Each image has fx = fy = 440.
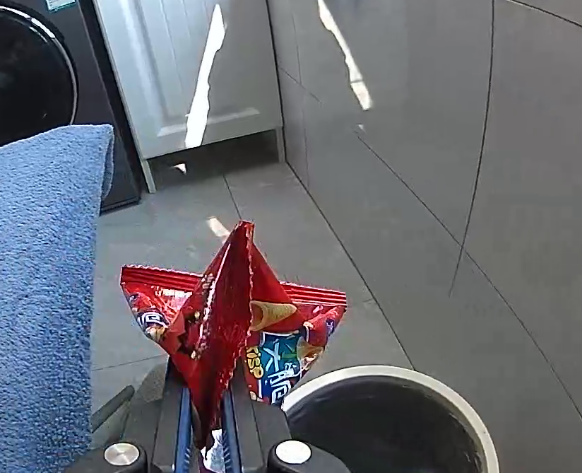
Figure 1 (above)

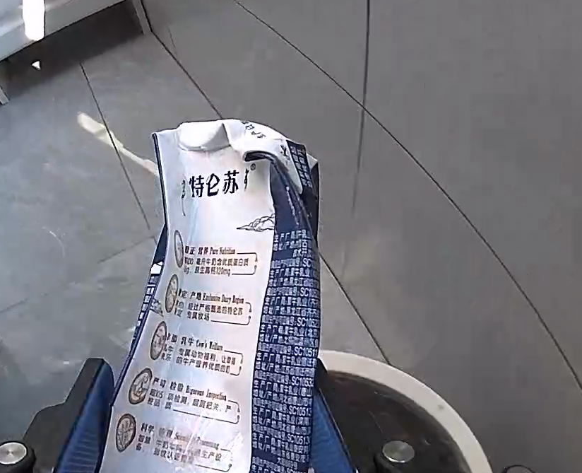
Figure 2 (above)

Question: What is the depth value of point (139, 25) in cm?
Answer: Maybe 94.4 cm.

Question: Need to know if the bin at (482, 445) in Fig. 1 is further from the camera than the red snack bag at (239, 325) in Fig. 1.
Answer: yes

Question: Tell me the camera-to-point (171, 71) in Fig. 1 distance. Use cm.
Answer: I'd estimate 99.9 cm.

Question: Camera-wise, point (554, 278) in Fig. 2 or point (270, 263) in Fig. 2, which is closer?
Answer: Pretty sure it's point (270, 263) in Fig. 2.

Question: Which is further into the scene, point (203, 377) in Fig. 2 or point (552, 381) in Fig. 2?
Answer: Point (552, 381) in Fig. 2 is the farther one.

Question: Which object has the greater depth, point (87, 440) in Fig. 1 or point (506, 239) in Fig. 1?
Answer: Farther: point (506, 239) in Fig. 1

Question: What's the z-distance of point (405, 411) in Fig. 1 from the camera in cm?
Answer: Roughly 43.3 cm.

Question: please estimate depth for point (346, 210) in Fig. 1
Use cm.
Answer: 89.4 cm.

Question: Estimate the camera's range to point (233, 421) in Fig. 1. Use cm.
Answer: That's 8.7 cm.

